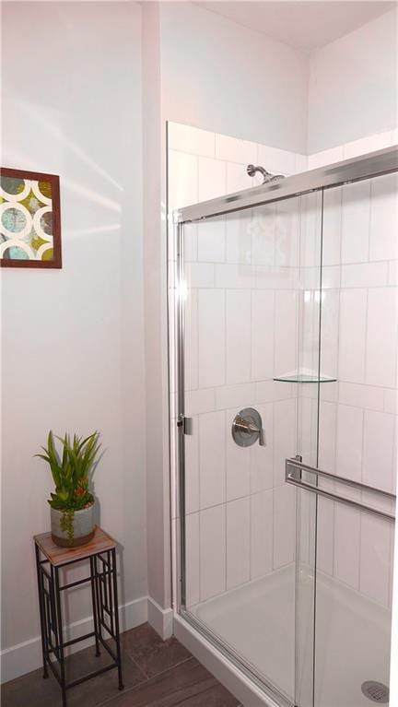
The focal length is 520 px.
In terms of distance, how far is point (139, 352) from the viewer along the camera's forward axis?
81.7 inches

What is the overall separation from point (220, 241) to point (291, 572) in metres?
1.15

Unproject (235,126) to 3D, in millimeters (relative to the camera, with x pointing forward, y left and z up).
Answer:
(2111, -149, 926)

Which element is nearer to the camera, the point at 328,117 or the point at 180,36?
the point at 180,36

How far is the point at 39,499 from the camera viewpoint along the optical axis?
1.86 meters

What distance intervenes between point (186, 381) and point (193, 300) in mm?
309

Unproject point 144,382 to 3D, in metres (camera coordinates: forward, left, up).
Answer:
(2.10, 0.22, -0.12)

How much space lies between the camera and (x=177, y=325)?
2.00 metres

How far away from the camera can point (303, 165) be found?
239 cm

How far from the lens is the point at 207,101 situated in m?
2.02

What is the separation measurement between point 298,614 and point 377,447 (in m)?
0.59

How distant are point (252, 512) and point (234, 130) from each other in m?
1.50

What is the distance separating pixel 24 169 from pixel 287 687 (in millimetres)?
1902

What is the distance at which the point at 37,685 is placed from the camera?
1806 millimetres

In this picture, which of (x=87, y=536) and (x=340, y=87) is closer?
(x=87, y=536)

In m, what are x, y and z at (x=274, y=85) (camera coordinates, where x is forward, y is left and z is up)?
(2.23, -0.32, 1.16)

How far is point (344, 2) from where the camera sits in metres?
1.94

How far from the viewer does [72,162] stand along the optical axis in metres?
1.85

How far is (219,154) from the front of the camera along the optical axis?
2.05 meters

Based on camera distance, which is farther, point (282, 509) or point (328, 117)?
point (328, 117)

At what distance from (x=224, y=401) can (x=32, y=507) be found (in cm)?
79
